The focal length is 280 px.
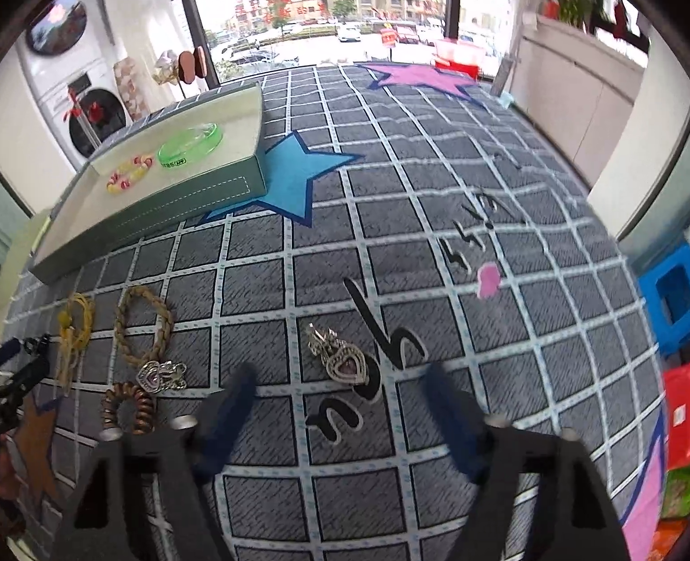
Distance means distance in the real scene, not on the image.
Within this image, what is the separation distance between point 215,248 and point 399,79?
1.197 feet

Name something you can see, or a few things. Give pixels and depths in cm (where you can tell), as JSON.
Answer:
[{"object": "silver crown charm", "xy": [160, 377], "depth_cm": 12.0}, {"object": "blue stool", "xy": [674, 294]}, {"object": "silver heart pendant", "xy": [340, 358], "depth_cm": 12.5}]

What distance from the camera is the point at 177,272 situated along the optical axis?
159mm

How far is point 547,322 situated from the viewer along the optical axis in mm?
127

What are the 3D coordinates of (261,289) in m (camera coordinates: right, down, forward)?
(-0.046, 0.004, 0.148)

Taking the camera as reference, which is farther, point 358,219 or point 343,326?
point 358,219

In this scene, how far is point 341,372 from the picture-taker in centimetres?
12.2

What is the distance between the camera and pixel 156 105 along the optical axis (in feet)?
4.21

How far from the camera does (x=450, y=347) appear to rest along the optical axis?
0.412 ft

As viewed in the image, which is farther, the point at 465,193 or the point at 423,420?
the point at 465,193

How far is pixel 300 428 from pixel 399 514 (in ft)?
0.20

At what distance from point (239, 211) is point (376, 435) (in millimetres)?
167

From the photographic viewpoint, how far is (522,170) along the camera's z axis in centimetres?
20.0

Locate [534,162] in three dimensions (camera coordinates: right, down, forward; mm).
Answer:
(190, -121, 209)

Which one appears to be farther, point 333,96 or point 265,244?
point 333,96

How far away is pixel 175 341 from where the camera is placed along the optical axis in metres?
0.13

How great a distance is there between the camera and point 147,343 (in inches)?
5.25

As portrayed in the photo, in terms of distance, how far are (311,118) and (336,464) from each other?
0.30 metres
